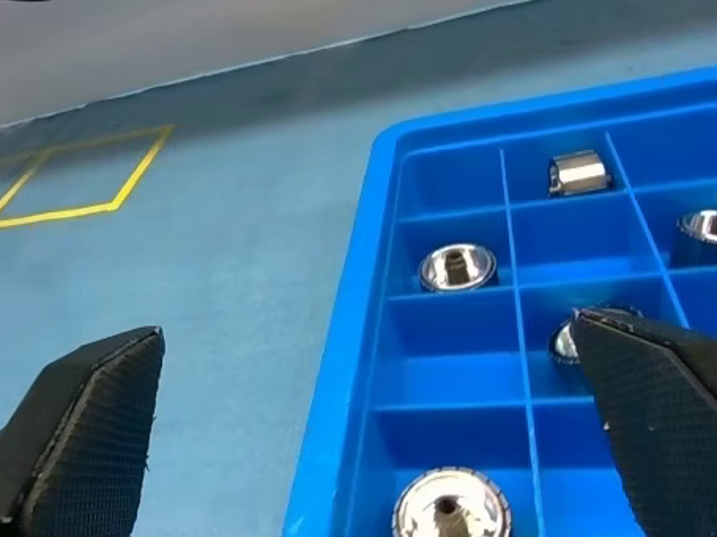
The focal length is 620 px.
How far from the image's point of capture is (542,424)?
0.213m

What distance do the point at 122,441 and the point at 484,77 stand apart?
0.499m

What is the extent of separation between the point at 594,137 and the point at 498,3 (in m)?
0.376

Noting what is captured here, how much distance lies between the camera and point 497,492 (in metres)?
0.198

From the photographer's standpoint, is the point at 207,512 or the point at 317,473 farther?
the point at 207,512

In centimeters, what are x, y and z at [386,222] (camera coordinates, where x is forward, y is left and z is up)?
(29.3, -1.3, 2.1)

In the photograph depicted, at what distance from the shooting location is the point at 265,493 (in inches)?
10.07

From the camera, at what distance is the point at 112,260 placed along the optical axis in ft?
1.426

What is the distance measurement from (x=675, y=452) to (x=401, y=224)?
0.234 metres

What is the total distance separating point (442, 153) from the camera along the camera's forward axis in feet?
1.155

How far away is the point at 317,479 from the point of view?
184 millimetres

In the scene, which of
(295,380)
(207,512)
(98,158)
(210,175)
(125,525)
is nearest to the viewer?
(125,525)

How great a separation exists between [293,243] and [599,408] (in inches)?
12.07

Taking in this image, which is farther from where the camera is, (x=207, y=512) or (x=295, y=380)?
(x=295, y=380)

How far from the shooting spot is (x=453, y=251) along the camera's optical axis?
0.976 feet

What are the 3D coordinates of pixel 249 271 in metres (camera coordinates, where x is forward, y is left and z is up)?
(0.383, 0.068, -0.002)

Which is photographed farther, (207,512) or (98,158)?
(98,158)

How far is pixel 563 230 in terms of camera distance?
0.300 metres

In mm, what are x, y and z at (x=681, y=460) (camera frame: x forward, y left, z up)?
(79, -40, -24)

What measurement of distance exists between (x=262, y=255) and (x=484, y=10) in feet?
1.363

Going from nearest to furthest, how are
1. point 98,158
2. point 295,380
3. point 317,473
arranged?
1. point 317,473
2. point 295,380
3. point 98,158

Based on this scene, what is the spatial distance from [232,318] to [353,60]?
0.376 metres

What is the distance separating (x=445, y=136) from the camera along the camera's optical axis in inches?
13.83
